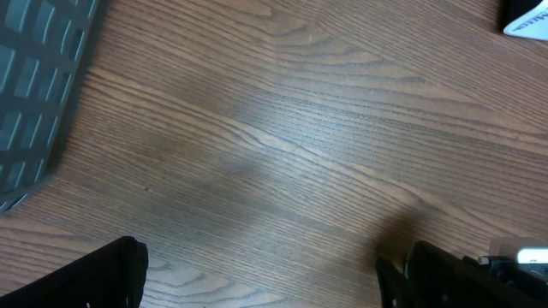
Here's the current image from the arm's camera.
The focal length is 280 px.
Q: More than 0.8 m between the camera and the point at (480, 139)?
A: No.
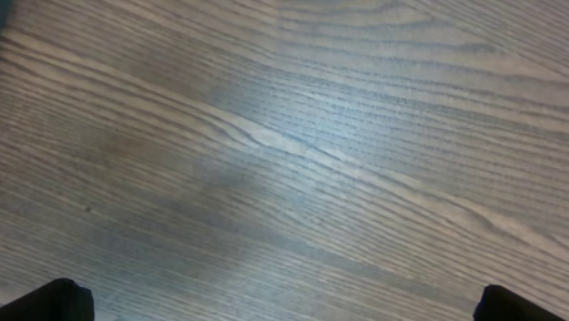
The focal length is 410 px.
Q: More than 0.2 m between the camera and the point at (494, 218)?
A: Yes.
